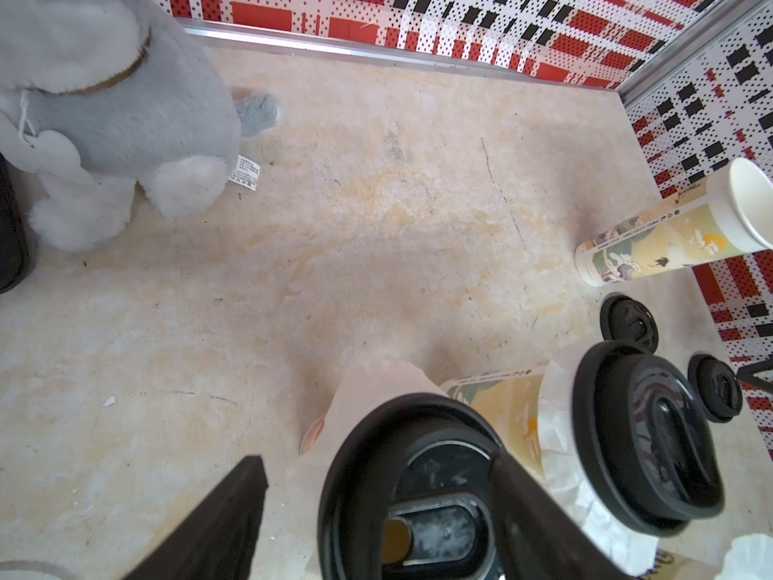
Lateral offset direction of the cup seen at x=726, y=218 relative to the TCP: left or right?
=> right
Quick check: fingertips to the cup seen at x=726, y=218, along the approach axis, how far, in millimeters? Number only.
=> 228
